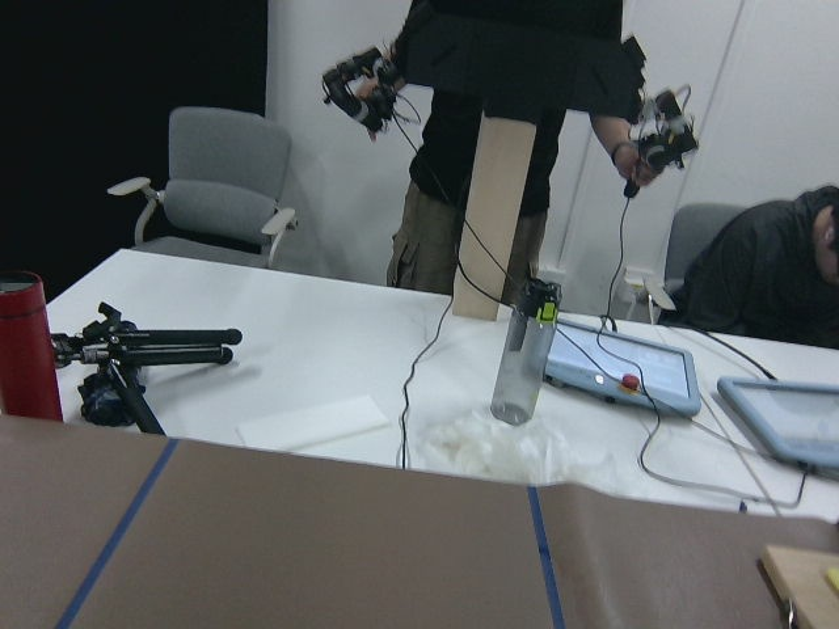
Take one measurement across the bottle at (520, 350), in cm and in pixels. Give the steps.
Real size: about 6.3 cm
Endpoints: (505, 347), (547, 357)
Size in pixels = sqrt((547 - 505)^2 + (357 - 347)^2) = 43 px
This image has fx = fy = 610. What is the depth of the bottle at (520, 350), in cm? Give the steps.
Distance = focal length * real size / size in pixels = 610 * 6.3 / 43 = 89.4 cm
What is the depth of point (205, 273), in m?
1.273
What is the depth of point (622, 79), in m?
1.053
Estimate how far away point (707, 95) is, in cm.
230.4
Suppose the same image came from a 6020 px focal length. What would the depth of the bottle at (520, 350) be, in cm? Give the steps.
Distance = focal length * real size / size in pixels = 6020 * 6.3 / 43 = 882.0 cm
